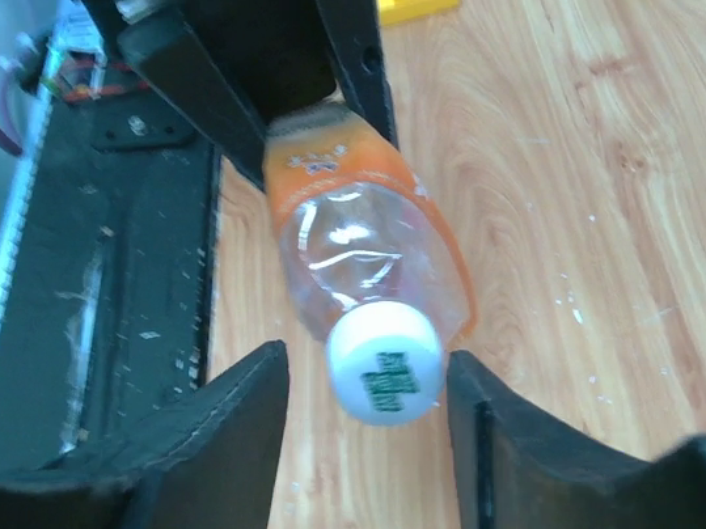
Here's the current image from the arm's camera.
The fingertips would draw level with the bottle at [372, 259] after a forward move of 0.031 meters.
The gap between the jaw tips and the white cap at [384, 348] is about 0.012 meters.
The lateral offset of the bottle at [372, 259] from the gripper fingertips is 0.001 meters right.
